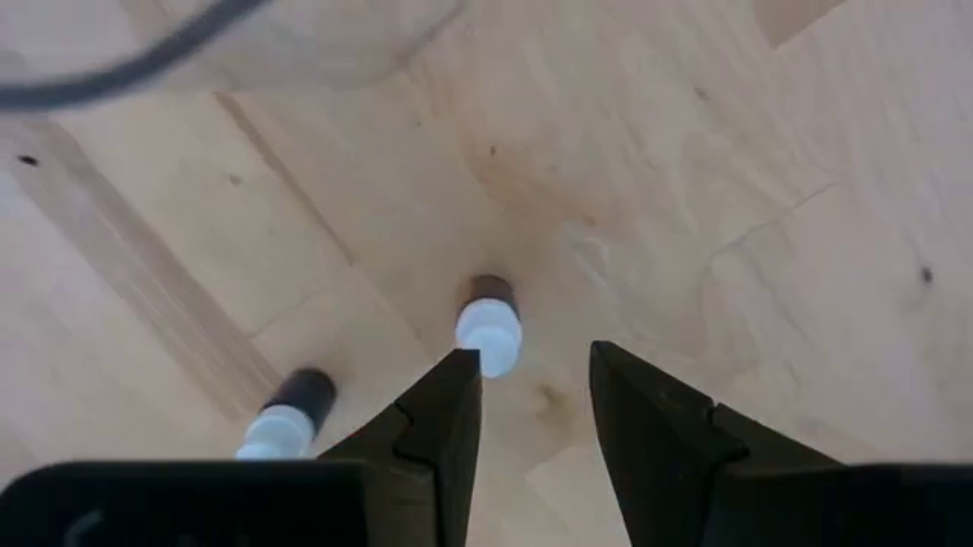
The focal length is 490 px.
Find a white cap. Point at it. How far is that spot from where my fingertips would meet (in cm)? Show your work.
Where the fingertips would meet: at (535, 359), depth ≈ 10.9 cm
White cap: at (488, 324), depth ≈ 14.1 cm
Forward = object depth - fingertip depth = 14.1 - 10.9 = 3.2 cm
Right of the fingertips ≈ -1.0 cm
Down from the fingertips ≈ -0.5 cm
Distance = sqrt(forward^2 + right^2 + down^2) = sqrt(3.2^2 + (-1.0)^2 + (-0.5)^2) = 3.4 cm
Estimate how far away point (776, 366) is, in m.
0.173
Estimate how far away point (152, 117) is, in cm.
14.6
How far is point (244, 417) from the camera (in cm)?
17.3
